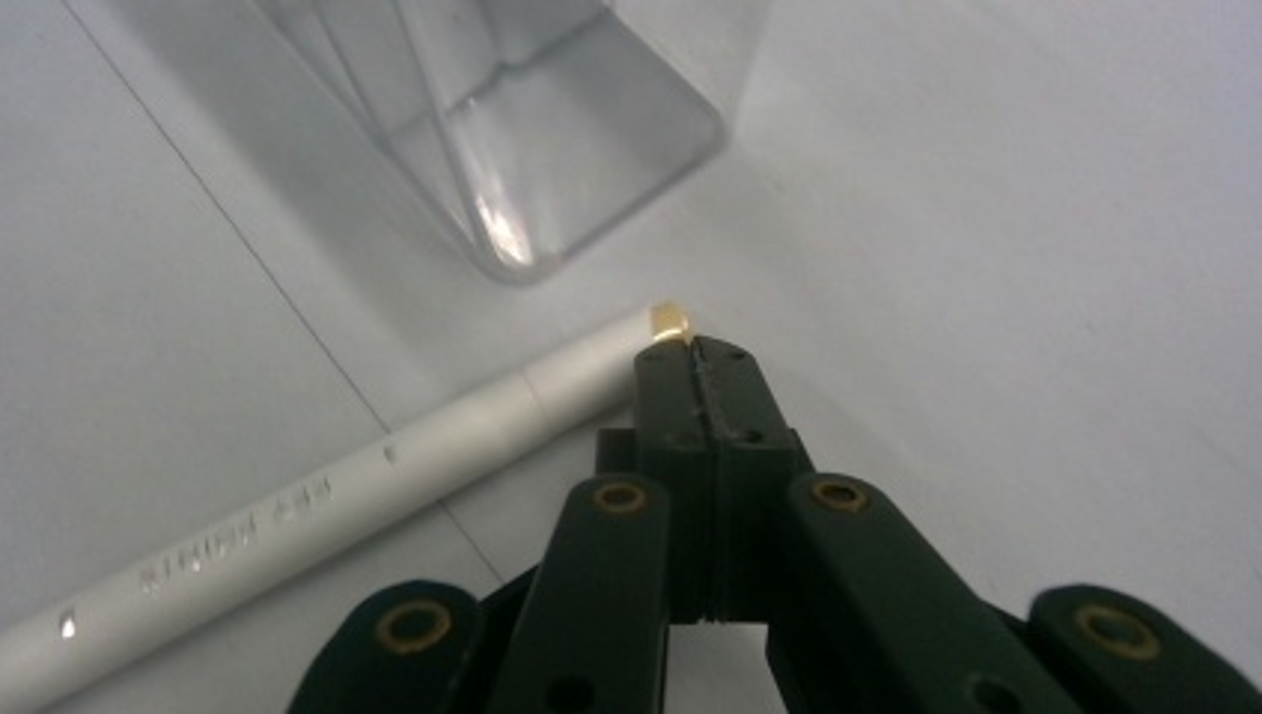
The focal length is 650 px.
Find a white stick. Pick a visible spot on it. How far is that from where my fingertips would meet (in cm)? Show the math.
Where the fingertips would meet: pixel (680, 394), depth ≈ 11.2 cm
White stick: pixel (132, 611), depth ≈ 9.7 cm
Forward = object depth - fingertip depth = 9.7 - 11.2 = -1.5 cm
Right of the fingertips ≈ -8.4 cm
Down from the fingertips ≈ 3.2 cm
Straight-line distance = √(forward² + right² + down²) = √((-1.5)² + (-8.4)² + 3.2²) = 9.1 cm
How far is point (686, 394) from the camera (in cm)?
8.5
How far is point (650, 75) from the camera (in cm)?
13.7
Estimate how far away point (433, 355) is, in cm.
11.5
